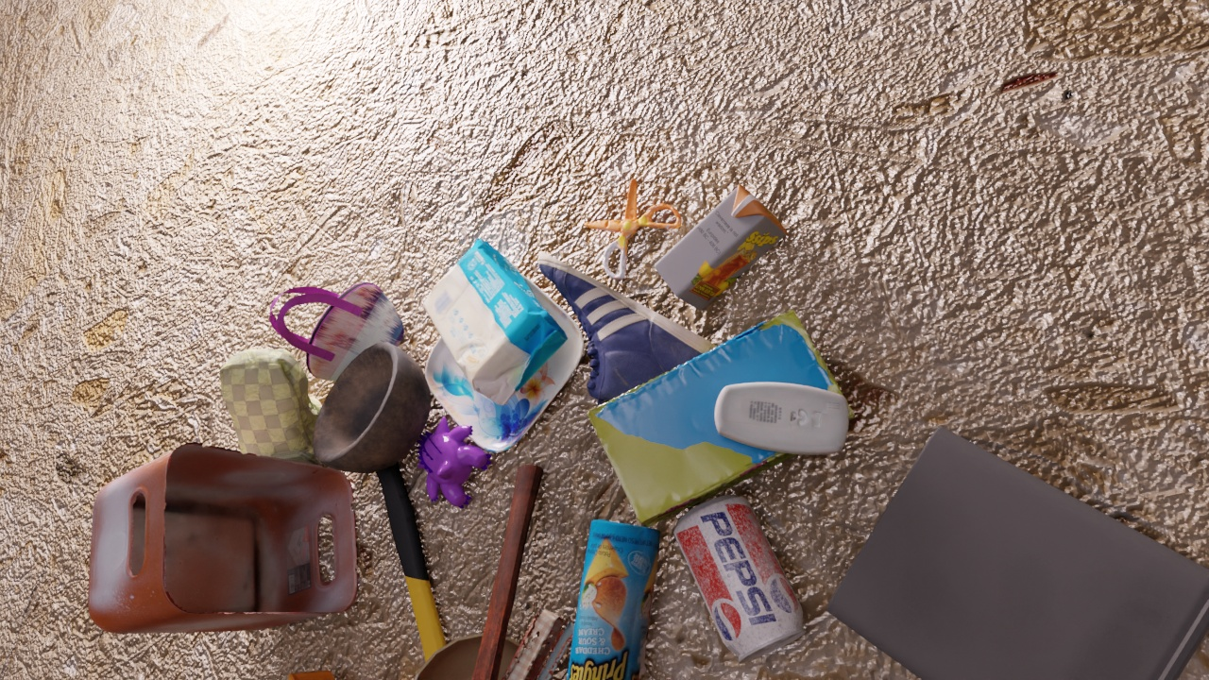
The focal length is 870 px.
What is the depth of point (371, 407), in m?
1.011
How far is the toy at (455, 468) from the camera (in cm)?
101.2
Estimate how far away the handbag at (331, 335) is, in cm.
107.9
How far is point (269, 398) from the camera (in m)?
1.048
